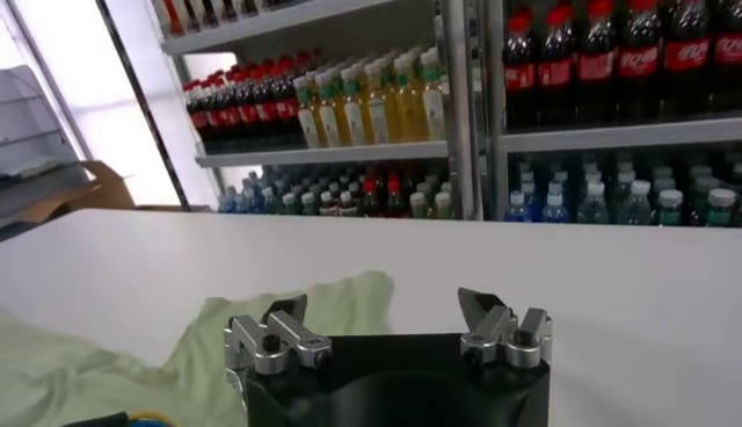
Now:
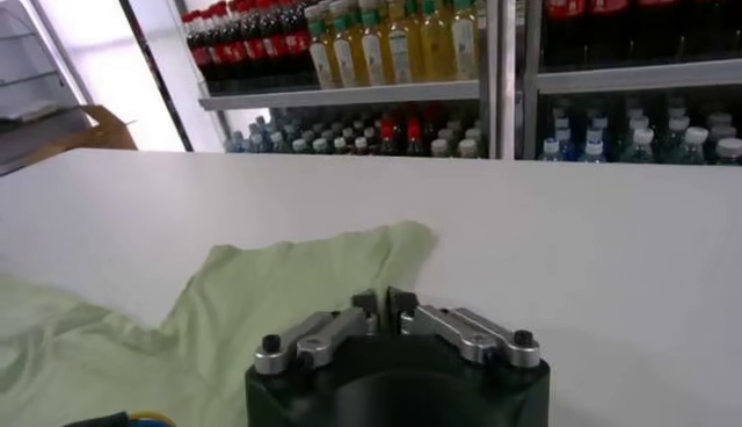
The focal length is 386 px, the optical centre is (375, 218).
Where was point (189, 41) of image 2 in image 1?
[188, 106]
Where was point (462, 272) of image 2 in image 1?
[408, 314]
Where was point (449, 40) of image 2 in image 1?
[421, 106]
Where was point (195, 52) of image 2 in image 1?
[193, 116]
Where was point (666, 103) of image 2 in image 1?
[616, 159]
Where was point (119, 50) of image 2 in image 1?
[120, 110]
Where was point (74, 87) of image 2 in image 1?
[75, 144]
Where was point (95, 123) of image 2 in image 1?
[93, 177]
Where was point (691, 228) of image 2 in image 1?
[584, 275]
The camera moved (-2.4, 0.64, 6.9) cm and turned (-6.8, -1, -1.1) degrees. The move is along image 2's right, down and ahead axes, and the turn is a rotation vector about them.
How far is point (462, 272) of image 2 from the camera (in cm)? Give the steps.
Same point in image 1: (408, 314)
Lens distortion: small
Corrected for the turn = (408, 314) rotated by (6.8, 1, 1.1) degrees = (413, 267)
Parallax in x = 413 - 462 = -49 px
Pixels from centre = 413 - 375 = 38 px
Depth = (focal length * move right - pixels from centre * move ahead) / parallax = (386 * (-2.4) - 38 * 6.9) / (-49) = (-926.4 - 262.2) / (-49) = -1188.6 / (-49) = 24.3 cm
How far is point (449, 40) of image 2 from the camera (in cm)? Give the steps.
Same point in image 1: (421, 106)
Lens distortion: small
Corrected for the turn = (421, 106) rotated by (6.8, 1, 1.1) degrees = (433, 55)
Parallax in x = 433 - 449 = -16 px
Pixels from centre = 433 - 375 = 58 px
Depth = (focal length * move right - pixels from centre * move ahead) / parallax = (386 * (-2.4) - 58 * 6.9) / (-16) = (-926.4 - 400.2) / (-16) = -1326.6 / (-16) = 82.9 cm
